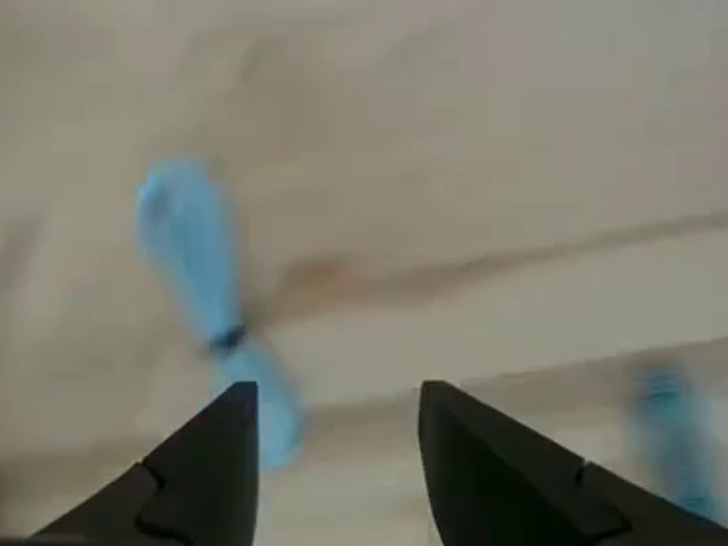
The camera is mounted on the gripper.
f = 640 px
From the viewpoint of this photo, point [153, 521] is 5.8 cm away.
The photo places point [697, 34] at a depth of 22.2 cm.
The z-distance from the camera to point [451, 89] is 22.2 cm.
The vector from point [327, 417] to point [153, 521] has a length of 20.1 cm.
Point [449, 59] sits 22.0 cm from the camera.
